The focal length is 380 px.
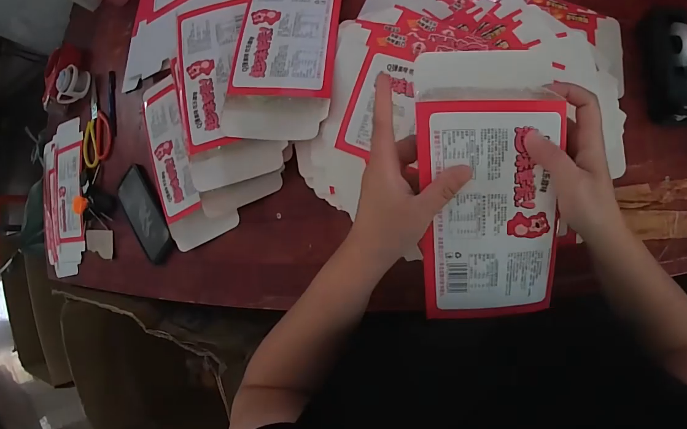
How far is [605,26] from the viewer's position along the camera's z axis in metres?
0.353

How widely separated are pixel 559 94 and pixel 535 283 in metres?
0.175

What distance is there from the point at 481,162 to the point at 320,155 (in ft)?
0.679

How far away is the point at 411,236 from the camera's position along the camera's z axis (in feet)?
1.008

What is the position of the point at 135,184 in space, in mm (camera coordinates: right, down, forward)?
(-364, -40, 582)

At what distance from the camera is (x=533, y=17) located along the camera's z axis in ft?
1.064

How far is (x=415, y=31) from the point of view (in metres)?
0.372

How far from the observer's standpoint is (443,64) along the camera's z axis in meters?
0.301

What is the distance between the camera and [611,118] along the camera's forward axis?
1.040 feet

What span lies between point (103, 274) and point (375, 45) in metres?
0.639

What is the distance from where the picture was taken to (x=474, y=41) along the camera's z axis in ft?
1.145

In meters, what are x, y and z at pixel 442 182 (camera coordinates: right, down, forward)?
(0.077, -0.025, 0.288)

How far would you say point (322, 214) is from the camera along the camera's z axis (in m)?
0.491

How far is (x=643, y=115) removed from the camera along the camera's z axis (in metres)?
0.353

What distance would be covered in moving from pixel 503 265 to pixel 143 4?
0.770 metres

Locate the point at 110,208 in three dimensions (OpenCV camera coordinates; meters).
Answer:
(-0.440, 0.001, 0.608)

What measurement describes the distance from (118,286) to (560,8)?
84.8cm
